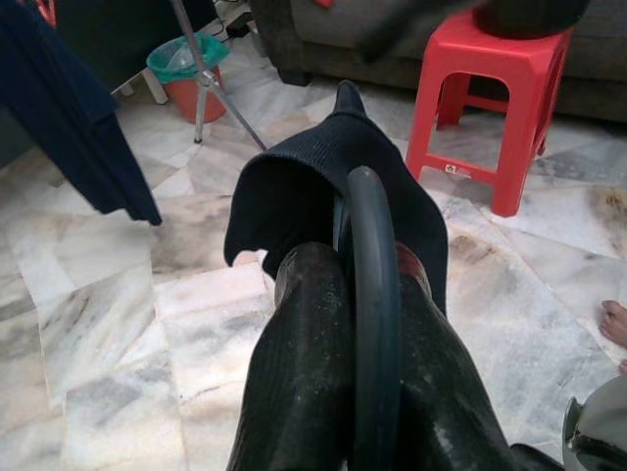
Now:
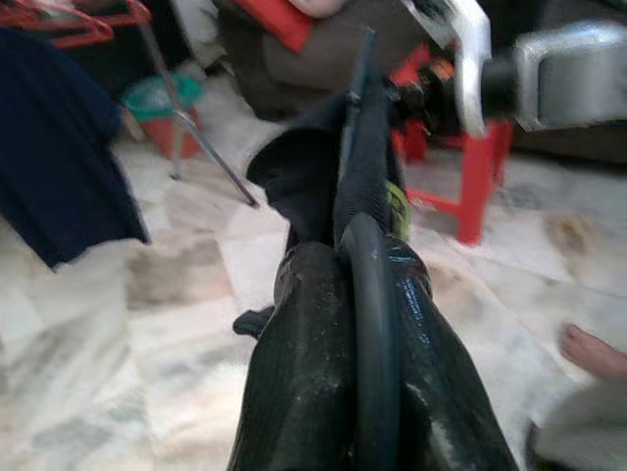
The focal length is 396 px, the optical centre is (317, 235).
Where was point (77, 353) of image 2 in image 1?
[105, 315]
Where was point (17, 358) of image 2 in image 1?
[48, 318]
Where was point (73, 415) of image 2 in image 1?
[103, 374]
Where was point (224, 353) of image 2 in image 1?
[249, 319]
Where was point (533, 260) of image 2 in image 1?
[573, 233]
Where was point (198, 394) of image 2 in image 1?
[223, 359]
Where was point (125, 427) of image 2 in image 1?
[153, 387]
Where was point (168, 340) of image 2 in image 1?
[194, 304]
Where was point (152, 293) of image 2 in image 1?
[177, 258]
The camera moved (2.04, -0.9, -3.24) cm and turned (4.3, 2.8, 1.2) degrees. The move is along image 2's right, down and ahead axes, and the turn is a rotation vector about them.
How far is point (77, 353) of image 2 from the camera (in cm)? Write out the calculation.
In image 1: (105, 315)
Lens distortion: small
Without the rotation = (105, 315) rotated by (-4.3, -2.8, -1.2) degrees = (77, 354)
Disparity in y = 354 - 353 = 1 px, too small to triangulate
Depth by eye ≈ 106.7 cm
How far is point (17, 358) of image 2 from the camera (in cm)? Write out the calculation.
In image 1: (48, 318)
Lens distortion: small
Without the rotation = (48, 318) rotated by (-4.3, -2.8, -1.2) degrees = (15, 359)
Disparity in x = 15 - 17 = -2 px, too small to triangulate
Depth by eye ≈ 108.5 cm
